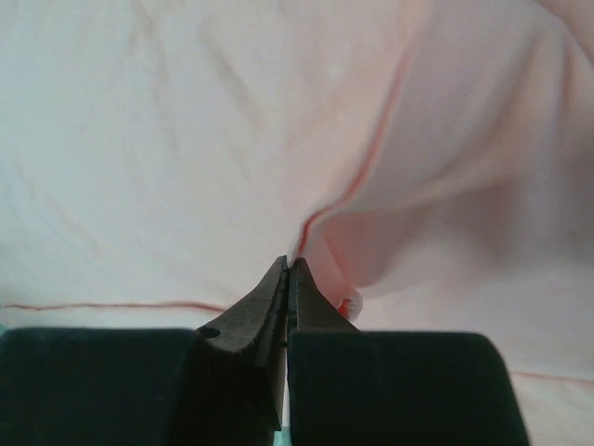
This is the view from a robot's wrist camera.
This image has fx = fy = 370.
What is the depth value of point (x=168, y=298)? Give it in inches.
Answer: Measured from the camera, point (x=168, y=298) is 10.7 in away.
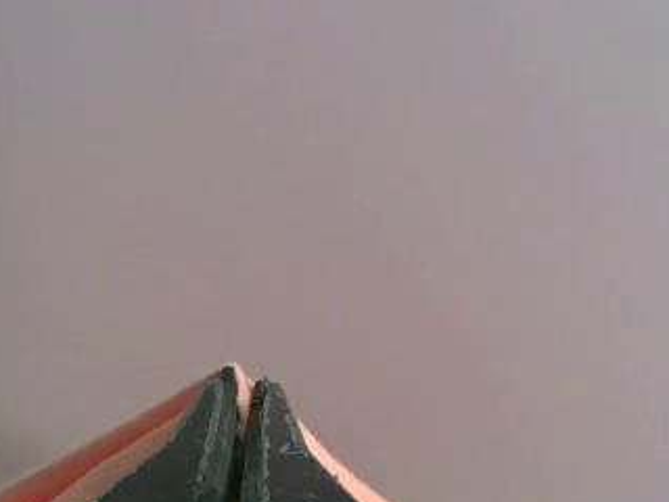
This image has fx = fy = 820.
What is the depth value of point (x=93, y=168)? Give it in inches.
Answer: Measured from the camera, point (x=93, y=168) is 15.1 in away.
